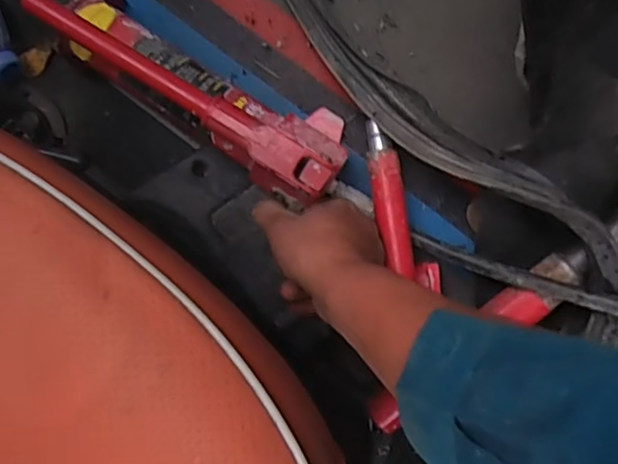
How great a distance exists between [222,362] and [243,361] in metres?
0.010

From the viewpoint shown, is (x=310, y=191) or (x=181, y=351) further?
(x=310, y=191)

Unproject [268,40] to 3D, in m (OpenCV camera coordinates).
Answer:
(-0.041, -0.195, 0.603)

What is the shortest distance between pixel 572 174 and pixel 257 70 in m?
0.317

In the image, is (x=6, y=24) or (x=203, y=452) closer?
(x=203, y=452)

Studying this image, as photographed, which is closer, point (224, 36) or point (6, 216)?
point (6, 216)

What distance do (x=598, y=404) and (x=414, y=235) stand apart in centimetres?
33.8

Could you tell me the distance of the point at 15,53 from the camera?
0.600 m

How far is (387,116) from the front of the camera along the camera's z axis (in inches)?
20.57

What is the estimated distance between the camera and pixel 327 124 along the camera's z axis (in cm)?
59.5

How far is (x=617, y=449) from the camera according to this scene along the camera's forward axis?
21.0 cm

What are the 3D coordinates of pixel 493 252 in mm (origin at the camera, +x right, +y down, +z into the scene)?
(166, 19, 540)

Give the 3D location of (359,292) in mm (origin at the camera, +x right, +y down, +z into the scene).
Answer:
(33, 40, 393)

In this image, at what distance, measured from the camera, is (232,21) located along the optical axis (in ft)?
2.001

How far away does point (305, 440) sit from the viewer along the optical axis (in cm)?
26.1

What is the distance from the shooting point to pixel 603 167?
53.1 cm

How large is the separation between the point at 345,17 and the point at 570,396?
46.6 cm

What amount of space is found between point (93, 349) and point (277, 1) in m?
0.458

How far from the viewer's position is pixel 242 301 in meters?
0.567

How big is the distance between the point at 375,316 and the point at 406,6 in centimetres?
36.1

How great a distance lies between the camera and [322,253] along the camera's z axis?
0.440 m

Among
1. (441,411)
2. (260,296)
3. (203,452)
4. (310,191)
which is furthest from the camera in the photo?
(260,296)

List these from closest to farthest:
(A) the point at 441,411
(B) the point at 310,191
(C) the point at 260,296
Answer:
1. (A) the point at 441,411
2. (B) the point at 310,191
3. (C) the point at 260,296
